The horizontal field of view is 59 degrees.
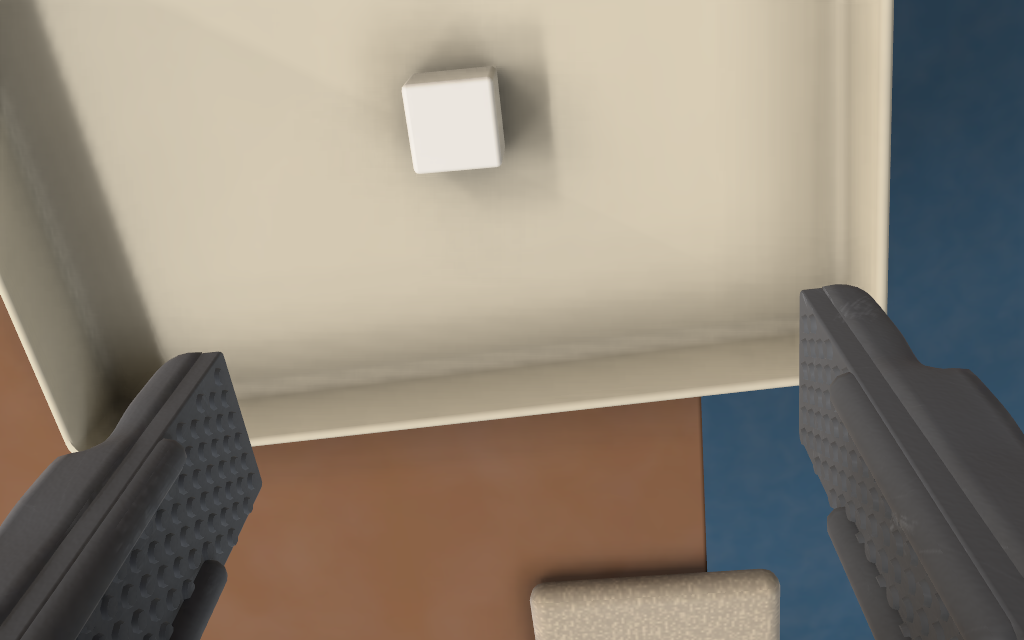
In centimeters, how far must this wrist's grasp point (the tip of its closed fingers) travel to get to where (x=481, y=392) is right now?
18.4

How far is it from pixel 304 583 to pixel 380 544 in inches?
1.73

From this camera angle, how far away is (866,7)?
0.888ft

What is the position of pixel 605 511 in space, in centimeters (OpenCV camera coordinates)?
(4.0, 8.3, 38.8)

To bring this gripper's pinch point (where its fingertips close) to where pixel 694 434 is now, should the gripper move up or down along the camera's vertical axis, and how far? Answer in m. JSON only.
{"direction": "down", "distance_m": 0.035}

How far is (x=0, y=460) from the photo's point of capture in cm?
39.0

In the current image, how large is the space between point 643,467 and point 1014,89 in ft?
3.374

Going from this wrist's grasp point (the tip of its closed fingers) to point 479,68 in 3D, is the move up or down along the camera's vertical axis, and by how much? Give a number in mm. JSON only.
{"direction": "up", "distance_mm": 97}

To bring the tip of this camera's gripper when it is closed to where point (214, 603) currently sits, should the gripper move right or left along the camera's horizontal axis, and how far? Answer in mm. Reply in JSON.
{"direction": "left", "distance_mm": 44}

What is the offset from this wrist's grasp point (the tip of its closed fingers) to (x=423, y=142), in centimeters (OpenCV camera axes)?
(-2.9, -7.1, 14.2)

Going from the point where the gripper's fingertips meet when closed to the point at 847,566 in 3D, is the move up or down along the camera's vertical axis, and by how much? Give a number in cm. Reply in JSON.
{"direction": "down", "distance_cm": 2.1}

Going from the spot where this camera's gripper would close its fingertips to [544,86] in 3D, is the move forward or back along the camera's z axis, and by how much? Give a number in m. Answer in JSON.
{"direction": "forward", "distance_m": 0.154}

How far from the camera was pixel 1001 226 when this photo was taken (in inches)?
48.11

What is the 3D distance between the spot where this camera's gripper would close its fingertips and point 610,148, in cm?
18.1

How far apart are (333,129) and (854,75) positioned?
177 mm

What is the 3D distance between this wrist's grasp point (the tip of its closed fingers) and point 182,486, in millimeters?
55

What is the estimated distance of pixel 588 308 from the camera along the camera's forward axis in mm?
342

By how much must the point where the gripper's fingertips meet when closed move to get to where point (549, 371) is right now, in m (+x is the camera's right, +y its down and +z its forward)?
(0.014, 0.007, 0.190)

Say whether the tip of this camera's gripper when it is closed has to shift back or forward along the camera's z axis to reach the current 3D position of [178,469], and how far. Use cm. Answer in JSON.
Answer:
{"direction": "back", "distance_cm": 2.8}

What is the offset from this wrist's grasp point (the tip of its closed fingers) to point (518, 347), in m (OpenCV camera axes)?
(0.002, -0.002, 0.198)
